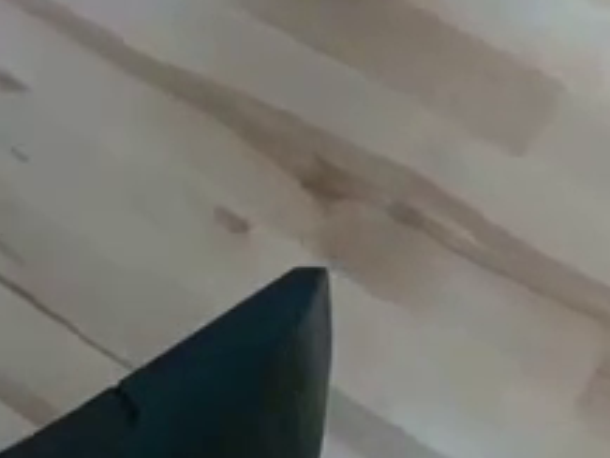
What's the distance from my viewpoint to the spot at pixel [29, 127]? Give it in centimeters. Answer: 49.4 cm
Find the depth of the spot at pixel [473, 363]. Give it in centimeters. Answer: 41.4 cm
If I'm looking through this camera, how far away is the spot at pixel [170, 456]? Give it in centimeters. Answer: 6.7 cm
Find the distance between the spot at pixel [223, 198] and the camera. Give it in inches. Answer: 18.1 in
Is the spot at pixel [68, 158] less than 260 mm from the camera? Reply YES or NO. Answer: NO
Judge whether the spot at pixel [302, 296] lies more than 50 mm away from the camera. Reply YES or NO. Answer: YES
